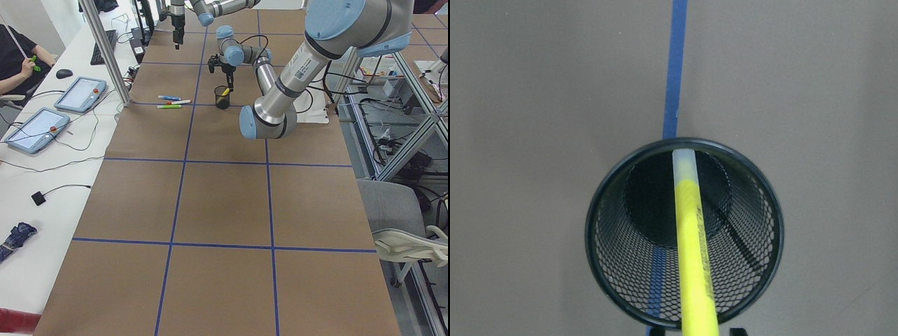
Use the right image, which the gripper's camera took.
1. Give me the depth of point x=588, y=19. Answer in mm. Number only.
229
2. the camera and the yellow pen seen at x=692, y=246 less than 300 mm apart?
yep
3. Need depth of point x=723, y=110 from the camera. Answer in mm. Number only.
239
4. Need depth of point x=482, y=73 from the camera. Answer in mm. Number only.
232
